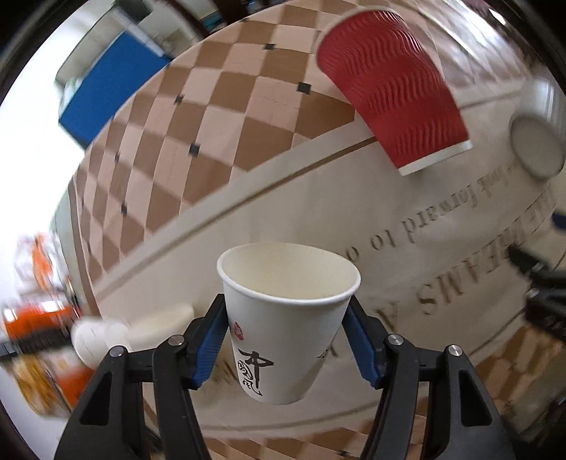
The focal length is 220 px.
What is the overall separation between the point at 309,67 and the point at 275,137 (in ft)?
0.304

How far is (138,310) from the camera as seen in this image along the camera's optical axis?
0.218 metres

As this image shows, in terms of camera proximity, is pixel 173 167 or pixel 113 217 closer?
pixel 173 167

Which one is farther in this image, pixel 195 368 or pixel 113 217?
pixel 113 217

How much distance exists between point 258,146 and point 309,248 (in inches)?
4.22

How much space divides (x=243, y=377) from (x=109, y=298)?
27.0cm

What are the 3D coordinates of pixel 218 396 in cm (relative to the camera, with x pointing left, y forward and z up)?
(7.6, 19.6, -18.2)

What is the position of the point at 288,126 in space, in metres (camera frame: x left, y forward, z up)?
(-0.004, 0.175, 0.101)

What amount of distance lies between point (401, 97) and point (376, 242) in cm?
10.9

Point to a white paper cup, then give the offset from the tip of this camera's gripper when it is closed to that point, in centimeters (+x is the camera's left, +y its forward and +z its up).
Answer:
[283,339], offset (0.0, -5.0, -0.5)

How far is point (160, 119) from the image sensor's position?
0.686ft

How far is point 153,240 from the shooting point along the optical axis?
0.209 meters

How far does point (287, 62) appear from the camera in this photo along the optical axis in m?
0.174

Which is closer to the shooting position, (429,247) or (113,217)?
(429,247)

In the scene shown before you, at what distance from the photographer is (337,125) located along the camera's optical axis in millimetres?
166

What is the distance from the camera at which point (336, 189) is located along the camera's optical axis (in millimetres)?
168

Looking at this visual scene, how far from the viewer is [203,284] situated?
19.5 centimetres

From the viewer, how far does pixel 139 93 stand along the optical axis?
22.1 cm
